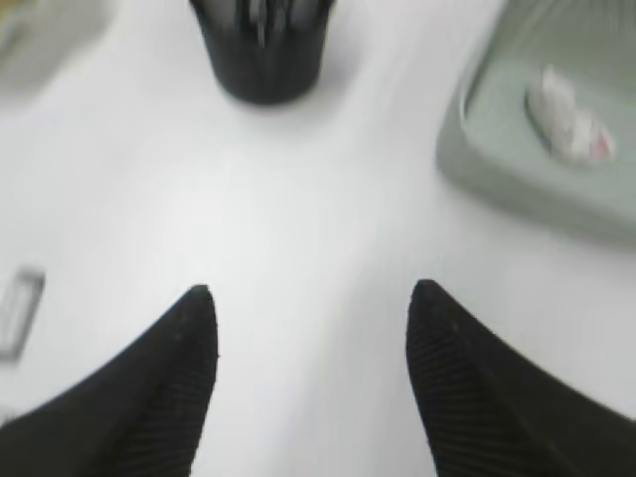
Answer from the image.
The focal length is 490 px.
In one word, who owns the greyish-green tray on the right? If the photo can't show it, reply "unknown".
Unknown

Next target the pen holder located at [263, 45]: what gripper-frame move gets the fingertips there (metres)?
0.024 left, 0.050 up and 0.183 forward

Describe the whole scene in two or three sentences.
A blurry view looks down on a white surface, with two dark gripper fingers reaching in from the bottom corners. A black container is at the top, and a greyish-green tray holding a small whitish item is at the upper right. A small grey object lies near the left edge.

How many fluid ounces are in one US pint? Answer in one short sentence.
One US pint is 16 US fluid ounces.

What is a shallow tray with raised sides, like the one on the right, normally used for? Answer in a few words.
Holding or sorting small items

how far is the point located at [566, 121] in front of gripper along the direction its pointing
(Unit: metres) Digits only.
0.217

